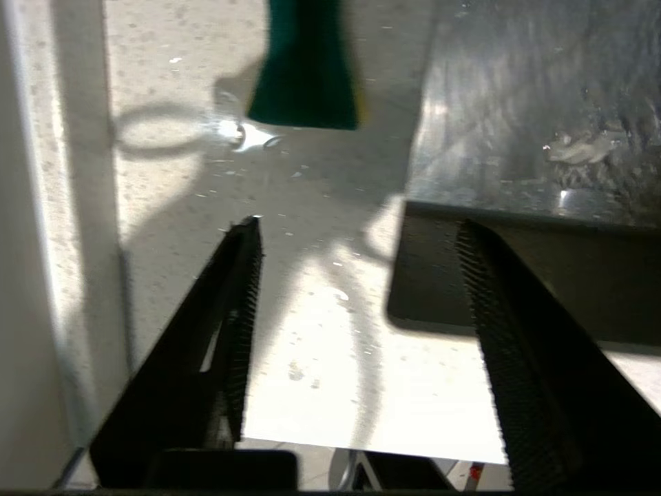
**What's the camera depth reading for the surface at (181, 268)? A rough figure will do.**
about 253 millimeters

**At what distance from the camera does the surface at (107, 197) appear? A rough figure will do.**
about 232 millimeters

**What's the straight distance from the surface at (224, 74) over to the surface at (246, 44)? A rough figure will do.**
about 18 millimeters

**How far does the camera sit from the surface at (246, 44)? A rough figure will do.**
about 216 millimeters

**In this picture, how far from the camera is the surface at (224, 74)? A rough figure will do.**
about 220 millimeters

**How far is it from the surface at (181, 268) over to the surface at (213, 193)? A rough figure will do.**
about 48 millimeters

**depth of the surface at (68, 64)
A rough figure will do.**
about 192 millimeters

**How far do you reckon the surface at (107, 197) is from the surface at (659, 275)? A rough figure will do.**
about 404 millimeters

